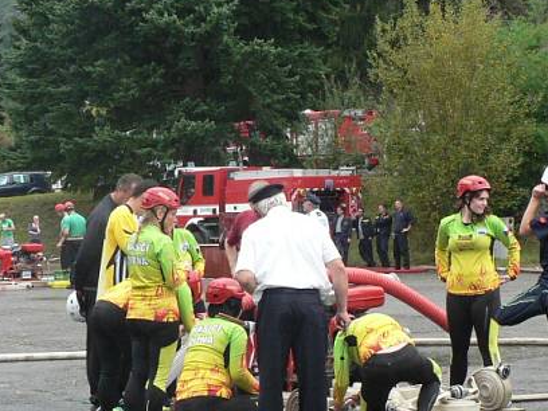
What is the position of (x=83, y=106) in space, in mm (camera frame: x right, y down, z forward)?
(-6516, -3382, 46468)

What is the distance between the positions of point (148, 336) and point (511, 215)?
30343 millimetres

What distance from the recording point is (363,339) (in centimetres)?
930

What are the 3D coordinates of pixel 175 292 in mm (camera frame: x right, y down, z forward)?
(-701, 616, 9533)

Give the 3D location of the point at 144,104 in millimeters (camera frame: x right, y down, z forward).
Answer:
(-4445, -3478, 46409)

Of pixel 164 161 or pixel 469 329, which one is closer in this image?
pixel 469 329

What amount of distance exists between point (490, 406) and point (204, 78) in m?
36.9

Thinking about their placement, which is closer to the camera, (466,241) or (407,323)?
(466,241)

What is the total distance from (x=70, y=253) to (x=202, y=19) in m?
19.0

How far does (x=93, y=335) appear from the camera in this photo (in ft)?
34.0

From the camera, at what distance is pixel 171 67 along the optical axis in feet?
151

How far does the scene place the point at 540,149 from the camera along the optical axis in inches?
1589

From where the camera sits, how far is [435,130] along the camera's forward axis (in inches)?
1533

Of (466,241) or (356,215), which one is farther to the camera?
(356,215)

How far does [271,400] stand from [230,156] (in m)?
37.9

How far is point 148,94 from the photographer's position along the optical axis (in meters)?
46.3

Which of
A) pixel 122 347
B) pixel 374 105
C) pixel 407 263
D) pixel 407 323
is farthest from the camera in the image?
pixel 374 105

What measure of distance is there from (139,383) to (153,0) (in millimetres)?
35659

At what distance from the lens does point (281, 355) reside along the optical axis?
28.3 ft

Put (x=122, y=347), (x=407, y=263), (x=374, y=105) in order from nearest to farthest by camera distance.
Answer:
(x=122, y=347) → (x=407, y=263) → (x=374, y=105)

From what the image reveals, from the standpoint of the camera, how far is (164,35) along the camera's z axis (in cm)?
4457

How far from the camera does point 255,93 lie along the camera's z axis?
4493cm

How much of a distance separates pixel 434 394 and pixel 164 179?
3491cm
